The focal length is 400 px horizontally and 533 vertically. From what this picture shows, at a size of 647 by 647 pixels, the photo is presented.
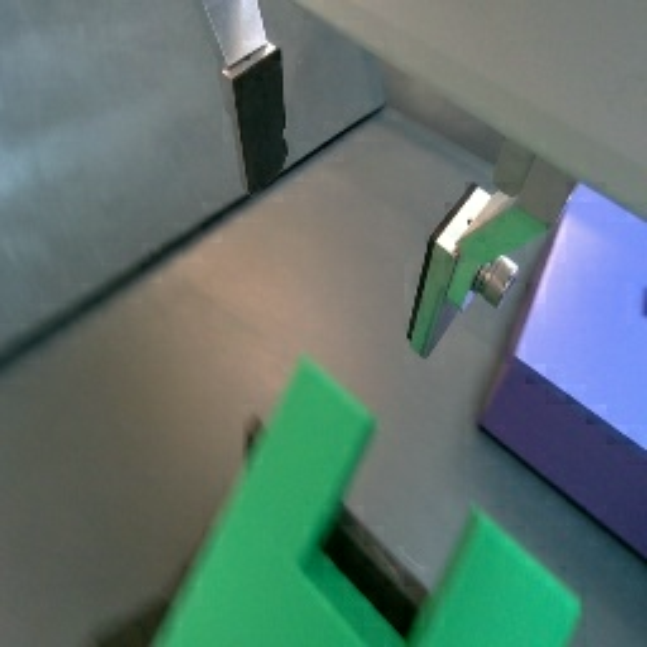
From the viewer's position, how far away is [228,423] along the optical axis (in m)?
0.230

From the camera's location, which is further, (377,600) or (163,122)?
(163,122)

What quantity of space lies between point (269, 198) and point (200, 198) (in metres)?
0.069

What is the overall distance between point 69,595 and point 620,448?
27.3 cm

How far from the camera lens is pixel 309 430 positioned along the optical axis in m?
0.136

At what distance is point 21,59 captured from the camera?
24.3 centimetres

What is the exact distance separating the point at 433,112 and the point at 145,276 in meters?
0.386

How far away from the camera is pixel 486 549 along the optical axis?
116 mm

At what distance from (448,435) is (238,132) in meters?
0.187

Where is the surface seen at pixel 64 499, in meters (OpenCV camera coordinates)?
(-0.124, 0.065, 0.193)

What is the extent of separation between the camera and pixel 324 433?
0.134 meters

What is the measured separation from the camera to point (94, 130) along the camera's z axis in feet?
0.874

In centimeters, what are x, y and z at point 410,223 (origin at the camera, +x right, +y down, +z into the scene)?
(9.0, -7.2, 37.8)

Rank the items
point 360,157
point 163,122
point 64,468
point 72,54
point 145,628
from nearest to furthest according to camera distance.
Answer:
point 145,628
point 64,468
point 72,54
point 163,122
point 360,157

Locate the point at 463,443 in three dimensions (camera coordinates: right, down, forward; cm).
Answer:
(9.3, 5.7, 24.9)

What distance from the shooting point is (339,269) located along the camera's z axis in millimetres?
324

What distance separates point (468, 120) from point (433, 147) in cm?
4.9

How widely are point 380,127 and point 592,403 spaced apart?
357 mm

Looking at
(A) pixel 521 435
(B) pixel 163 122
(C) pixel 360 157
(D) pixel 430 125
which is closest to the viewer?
(A) pixel 521 435

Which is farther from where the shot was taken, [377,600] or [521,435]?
[521,435]

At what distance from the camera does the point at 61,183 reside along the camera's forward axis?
25.0 centimetres

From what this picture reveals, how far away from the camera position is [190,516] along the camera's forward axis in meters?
0.198

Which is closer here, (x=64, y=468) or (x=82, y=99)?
(x=64, y=468)
